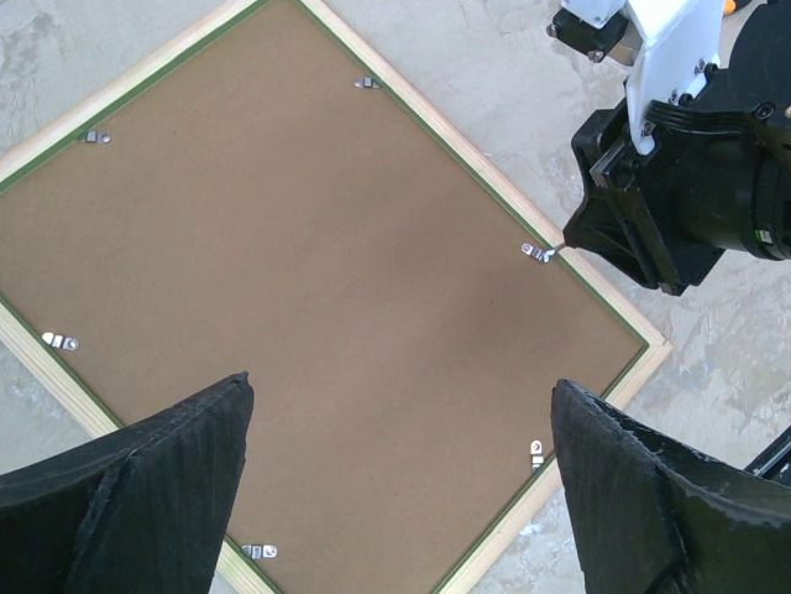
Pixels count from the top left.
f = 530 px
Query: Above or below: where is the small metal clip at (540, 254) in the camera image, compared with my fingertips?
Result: above
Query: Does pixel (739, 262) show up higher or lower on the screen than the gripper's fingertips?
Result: higher
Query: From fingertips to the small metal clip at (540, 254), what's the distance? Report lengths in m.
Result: 0.285 m
